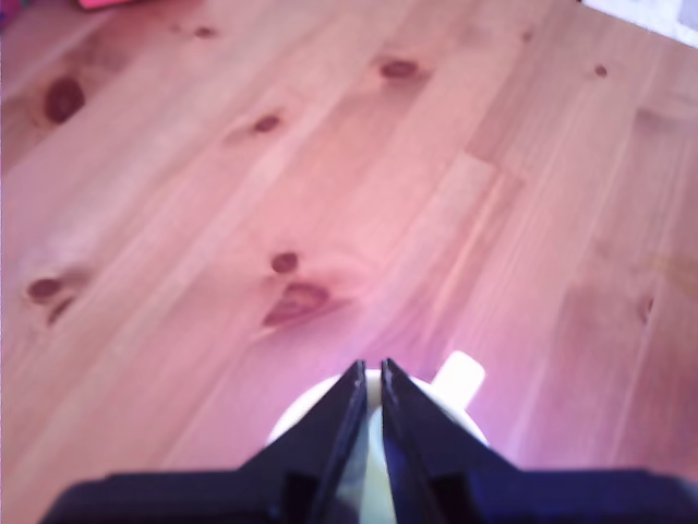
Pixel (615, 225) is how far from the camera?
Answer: Depth: 309 millimeters.
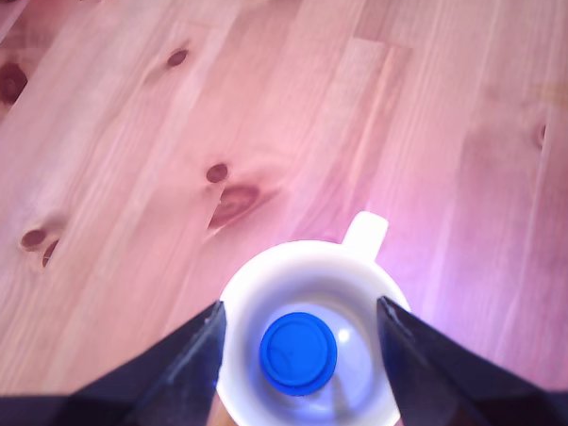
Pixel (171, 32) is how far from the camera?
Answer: Depth: 340 millimeters.
